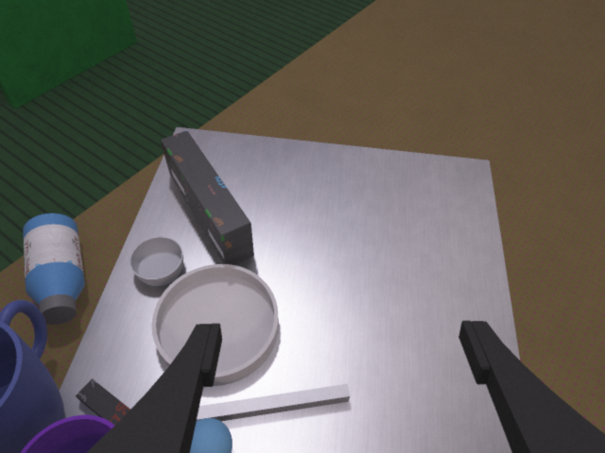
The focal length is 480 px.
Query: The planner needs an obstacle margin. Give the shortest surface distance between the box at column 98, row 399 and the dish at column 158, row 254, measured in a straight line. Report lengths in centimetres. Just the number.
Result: 10.1
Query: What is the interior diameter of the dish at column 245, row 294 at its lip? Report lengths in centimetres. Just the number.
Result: 10.9
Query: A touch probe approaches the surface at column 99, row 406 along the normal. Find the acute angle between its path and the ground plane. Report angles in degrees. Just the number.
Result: 89
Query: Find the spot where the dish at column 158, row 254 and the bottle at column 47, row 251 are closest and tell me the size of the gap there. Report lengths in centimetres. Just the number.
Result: 4.4
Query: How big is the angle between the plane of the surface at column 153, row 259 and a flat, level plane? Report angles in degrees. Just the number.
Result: 0
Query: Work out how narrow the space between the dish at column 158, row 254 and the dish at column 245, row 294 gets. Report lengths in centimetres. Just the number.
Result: 1.0
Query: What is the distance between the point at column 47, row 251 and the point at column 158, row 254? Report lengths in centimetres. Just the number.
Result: 10.4
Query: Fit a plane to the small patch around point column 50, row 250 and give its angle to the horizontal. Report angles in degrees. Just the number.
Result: 13
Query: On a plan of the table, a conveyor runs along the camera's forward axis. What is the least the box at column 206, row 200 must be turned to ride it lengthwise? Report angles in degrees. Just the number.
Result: 33
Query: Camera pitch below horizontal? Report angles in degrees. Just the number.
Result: 52
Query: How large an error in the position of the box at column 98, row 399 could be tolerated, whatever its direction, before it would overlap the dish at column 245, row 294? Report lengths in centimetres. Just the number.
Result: 4.5
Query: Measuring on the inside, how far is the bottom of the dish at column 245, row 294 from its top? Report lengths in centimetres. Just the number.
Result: 1.6
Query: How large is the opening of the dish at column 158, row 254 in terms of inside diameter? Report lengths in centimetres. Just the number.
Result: 5.0
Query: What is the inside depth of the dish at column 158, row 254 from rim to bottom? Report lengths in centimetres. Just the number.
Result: 1.7
